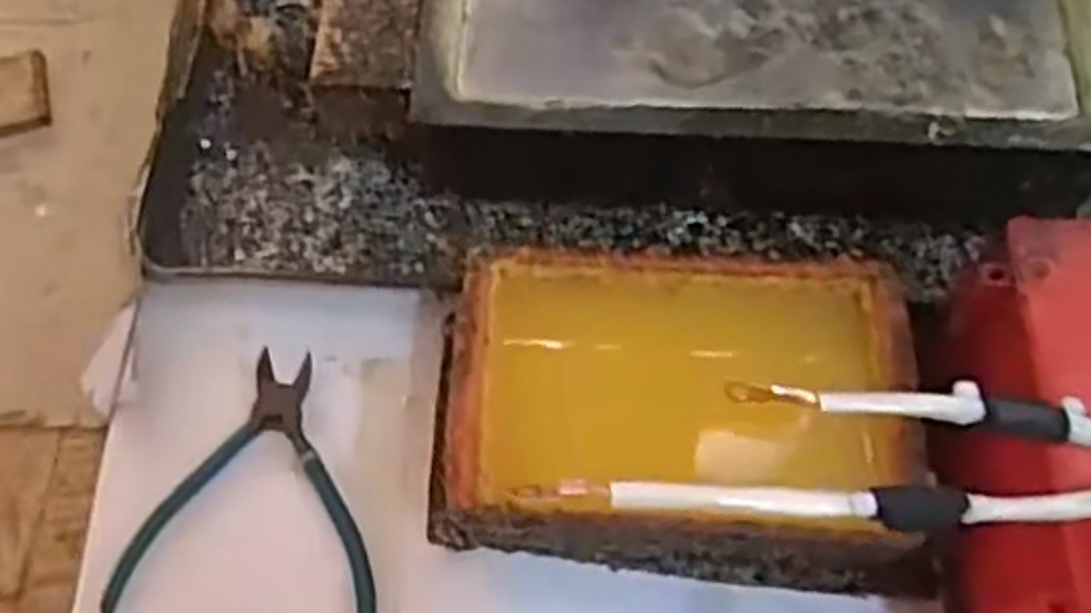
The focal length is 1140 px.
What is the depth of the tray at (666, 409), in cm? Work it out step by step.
Edge pixels: (434, 416), (925, 430)
Real span ≈ 22.6 cm
Span in pixels = √((925 − 434)² + (430 − 416)²) = 491 px
Distance from the camera = focal length × real span / span in pixels = 1140 × 22.6 / 491 = 52.5 cm
